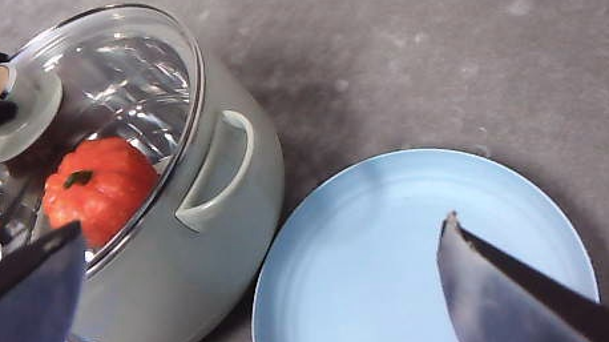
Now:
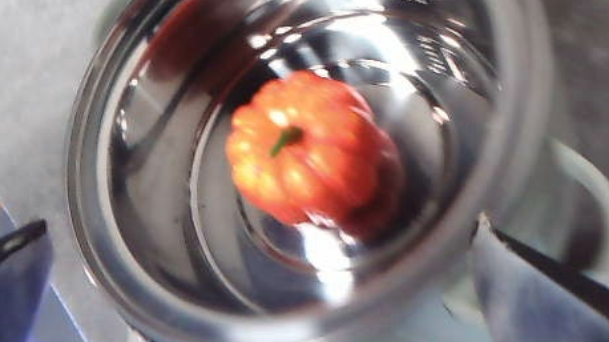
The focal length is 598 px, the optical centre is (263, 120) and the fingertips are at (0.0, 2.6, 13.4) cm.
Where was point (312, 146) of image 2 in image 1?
[98, 179]
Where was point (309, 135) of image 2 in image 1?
[95, 174]
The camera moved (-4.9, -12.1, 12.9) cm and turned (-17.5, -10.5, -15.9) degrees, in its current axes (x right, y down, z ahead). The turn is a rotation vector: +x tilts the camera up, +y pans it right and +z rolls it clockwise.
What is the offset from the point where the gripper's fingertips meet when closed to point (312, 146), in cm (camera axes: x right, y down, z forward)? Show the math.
In image 1: (98, 179)
Lens distortion: small
Corrected for the turn = (98, 179) rotated by (17.5, 10.5, 15.9) degrees = (224, -35)
Disparity in y = -35 - 146 = -181 px
Pixels from centre = -35 - 120 = -155 px
Depth = (focal length * move down - pixels from centre * move ahead) / disparity = (598 * (-12.1) - (-155) * 12.9) / (-181) = (-7235.8 - (-1999.5)) / (-181) = -5236.3 / (-181) = 28.9 cm
Right of the camera = (x - centre x) * depth / focal length = (312 - 263) * 28.9 / 598 = 2.4 cm
Down from the camera = (y - centre y) * depth / focal length = (146 - 120) * 28.9 / 598 = 1.3 cm
Offset = (right, down, depth) - fingertips = (2.4, 1.3, 28.9) - (0.0, 2.6, 13.4) = (2.4, -1.3, 15.5) cm
Would the fingertips close on that exact spot? no
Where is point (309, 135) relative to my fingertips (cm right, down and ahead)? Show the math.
In image 1: (95, 174)
Lens distortion: small
Corrected for the turn = (95, 174) rotated by (17.5, 10.5, 15.9) degrees = (222, -41)
Disparity in y = -41 - 135 = -176 px
Pixels from centre = -41 - 120 = -161 px
Depth = (focal length * move down - pixels from centre * move ahead) / disparity = (598 * (-12.1) - (-161) * 12.9) / (-176) = (-7235.8 - (-2076.9)) / (-176) = -5158.9 / (-176) = 29.3 cm
Right of the camera = (x - centre x) * depth / focal length = (309 - 263) * 29.3 / 598 = 2.3 cm
Down from the camera = (y - centre y) * depth / focal length = (135 - 120) * 29.3 / 598 = 0.7 cm
Offset = (right, down, depth) - fingertips = (2.3, 0.7, 29.3) - (0.0, 2.6, 13.4) = (2.3, -1.9, 15.9) cm
Would the fingertips close on that exact spot? no
